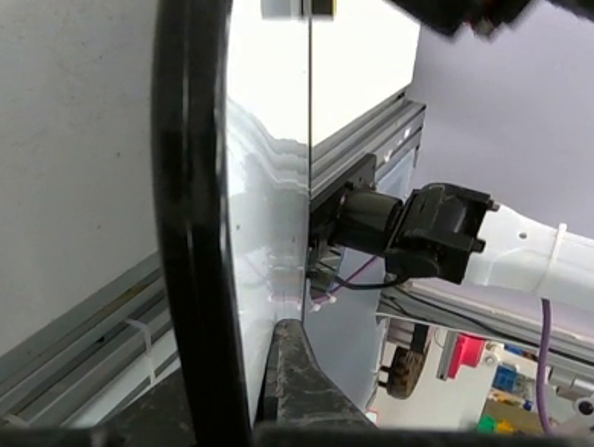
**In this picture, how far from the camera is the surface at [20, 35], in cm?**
~23.6 cm

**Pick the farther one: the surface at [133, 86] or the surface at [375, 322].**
the surface at [375, 322]

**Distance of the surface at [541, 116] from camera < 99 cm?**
yes

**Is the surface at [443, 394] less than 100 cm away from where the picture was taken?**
no

